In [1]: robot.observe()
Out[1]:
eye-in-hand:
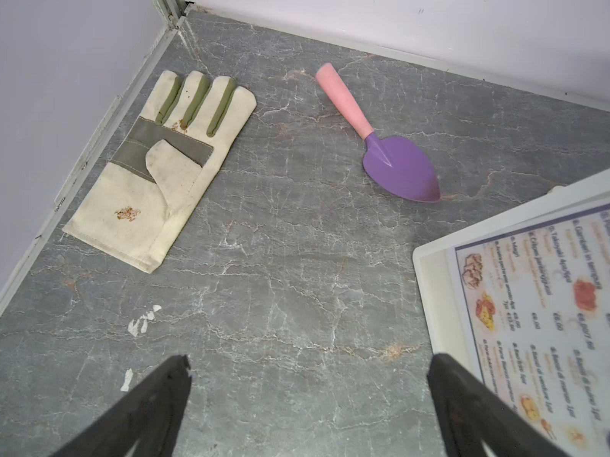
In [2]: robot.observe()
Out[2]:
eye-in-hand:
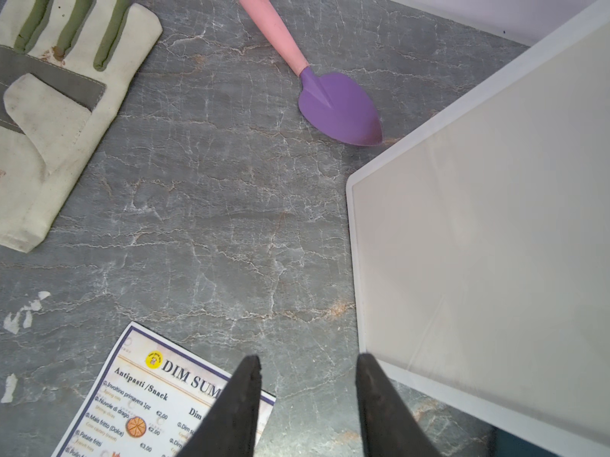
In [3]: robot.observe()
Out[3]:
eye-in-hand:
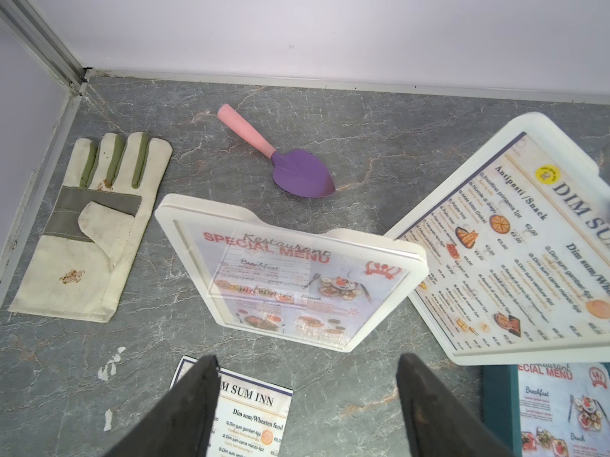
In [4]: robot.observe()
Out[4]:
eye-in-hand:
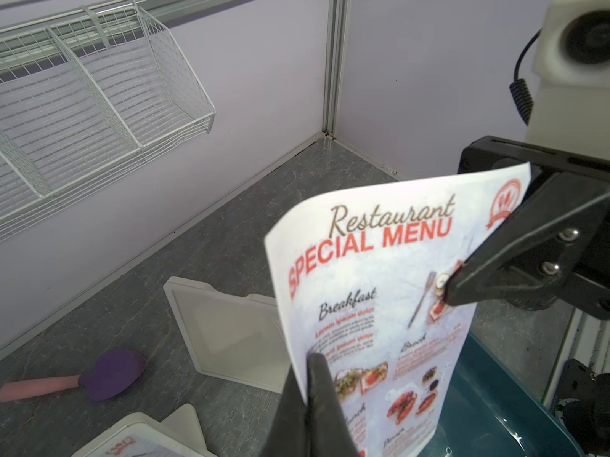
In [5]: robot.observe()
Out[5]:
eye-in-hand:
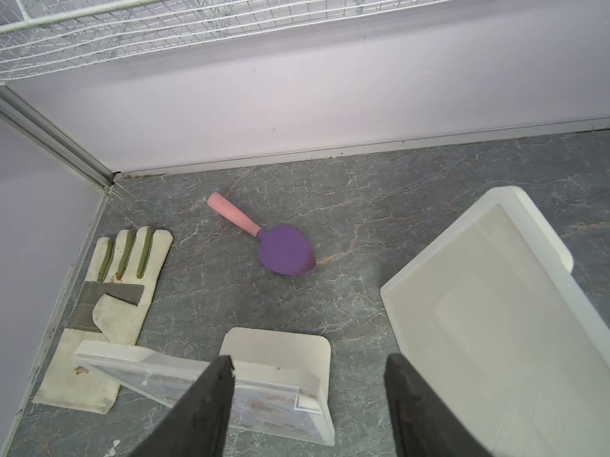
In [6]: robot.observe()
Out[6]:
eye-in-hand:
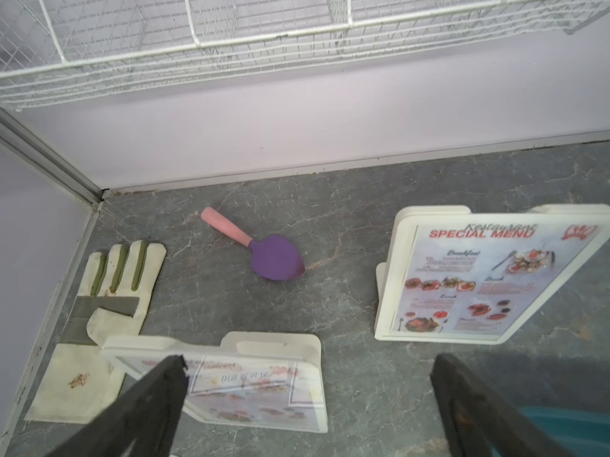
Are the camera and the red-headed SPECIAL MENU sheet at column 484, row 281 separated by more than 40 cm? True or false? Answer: false
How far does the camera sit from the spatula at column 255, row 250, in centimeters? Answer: It's 44.7 cm away.
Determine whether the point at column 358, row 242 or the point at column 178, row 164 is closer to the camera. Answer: The point at column 358, row 242.
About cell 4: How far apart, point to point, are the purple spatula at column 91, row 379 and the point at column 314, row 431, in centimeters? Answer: 55.9 cm or so.
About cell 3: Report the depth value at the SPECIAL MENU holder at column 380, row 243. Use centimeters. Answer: 15.2 cm or so.
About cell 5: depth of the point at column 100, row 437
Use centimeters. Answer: Somewhere near 33.8 cm.
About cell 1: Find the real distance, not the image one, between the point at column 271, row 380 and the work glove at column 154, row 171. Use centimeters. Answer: approx 26.8 cm
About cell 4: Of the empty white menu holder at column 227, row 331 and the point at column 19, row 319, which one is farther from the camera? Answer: I'd go with the point at column 19, row 319.
